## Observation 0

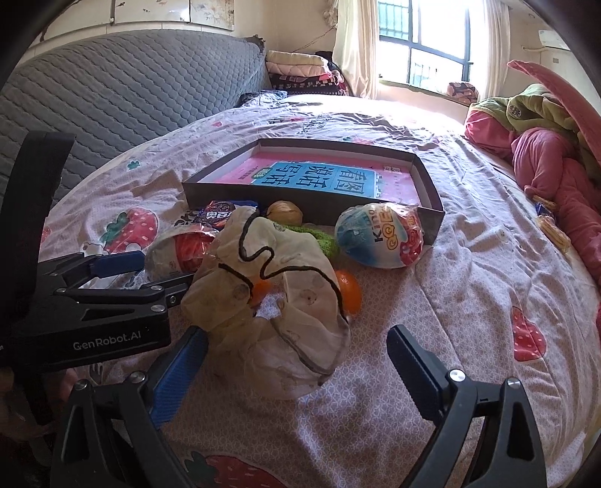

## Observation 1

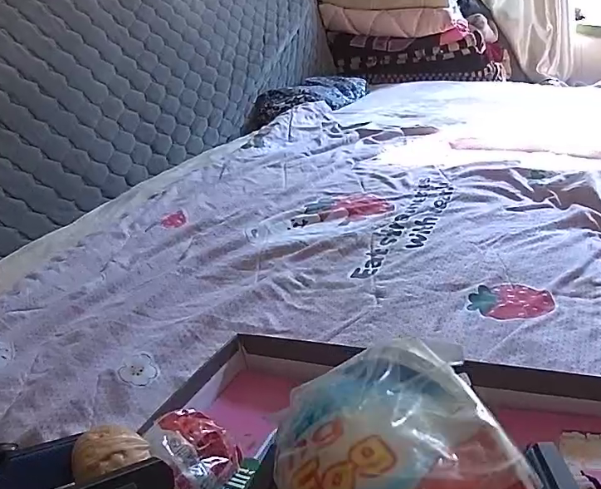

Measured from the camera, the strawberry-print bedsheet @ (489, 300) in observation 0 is 142 mm away.
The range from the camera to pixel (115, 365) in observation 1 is 408 mm.
